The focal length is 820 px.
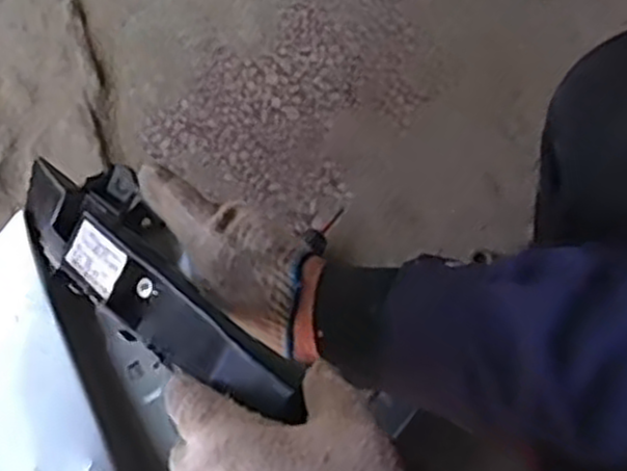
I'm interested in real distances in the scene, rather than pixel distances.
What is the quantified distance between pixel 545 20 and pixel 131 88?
0.52 meters

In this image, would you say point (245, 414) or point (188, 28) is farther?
point (188, 28)

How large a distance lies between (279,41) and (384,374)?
638mm

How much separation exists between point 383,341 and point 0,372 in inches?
9.50

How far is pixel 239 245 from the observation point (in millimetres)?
486

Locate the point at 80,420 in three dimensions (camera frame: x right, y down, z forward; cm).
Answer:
(-14.2, 11.2, 49.5)

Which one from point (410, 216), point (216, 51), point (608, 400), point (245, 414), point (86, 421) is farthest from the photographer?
point (216, 51)

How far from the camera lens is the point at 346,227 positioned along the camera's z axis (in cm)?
93.1

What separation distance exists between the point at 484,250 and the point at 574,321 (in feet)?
1.65

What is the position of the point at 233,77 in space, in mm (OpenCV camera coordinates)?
(-100, -195, 1016)

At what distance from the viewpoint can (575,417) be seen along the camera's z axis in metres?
0.43

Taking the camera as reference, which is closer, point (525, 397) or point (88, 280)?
point (525, 397)

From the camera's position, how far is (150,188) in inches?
19.83

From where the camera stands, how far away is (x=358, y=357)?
1.595ft

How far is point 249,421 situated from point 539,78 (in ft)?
2.50

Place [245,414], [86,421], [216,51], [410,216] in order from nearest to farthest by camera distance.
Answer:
[245,414]
[86,421]
[410,216]
[216,51]

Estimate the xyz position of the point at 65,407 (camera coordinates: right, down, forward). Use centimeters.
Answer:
(-15.1, 10.5, 49.8)

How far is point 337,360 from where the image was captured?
49.0 centimetres

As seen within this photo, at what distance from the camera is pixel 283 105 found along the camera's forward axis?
100.1cm

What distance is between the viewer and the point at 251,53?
1.02 metres

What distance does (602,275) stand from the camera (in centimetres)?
42.4

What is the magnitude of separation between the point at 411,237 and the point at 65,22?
0.51 m

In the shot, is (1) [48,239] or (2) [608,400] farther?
(1) [48,239]
